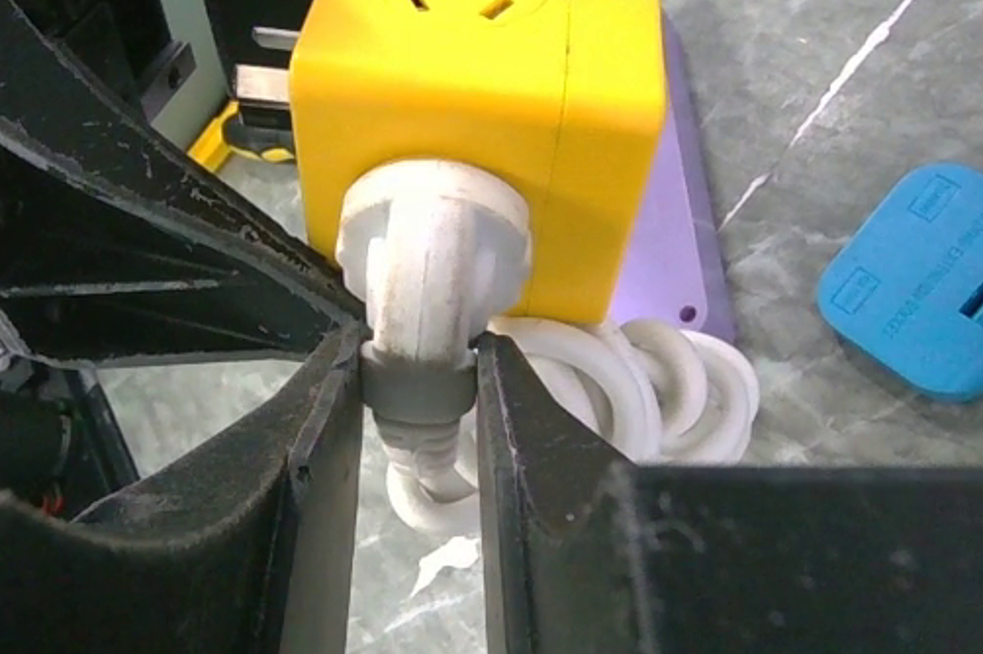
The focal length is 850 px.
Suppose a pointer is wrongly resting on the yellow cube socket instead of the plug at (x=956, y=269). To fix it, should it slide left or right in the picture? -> right
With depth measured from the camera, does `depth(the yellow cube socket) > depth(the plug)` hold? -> no
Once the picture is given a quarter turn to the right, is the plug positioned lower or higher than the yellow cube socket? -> lower
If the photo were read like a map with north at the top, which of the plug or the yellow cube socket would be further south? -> the plug
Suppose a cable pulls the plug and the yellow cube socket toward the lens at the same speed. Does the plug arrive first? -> no
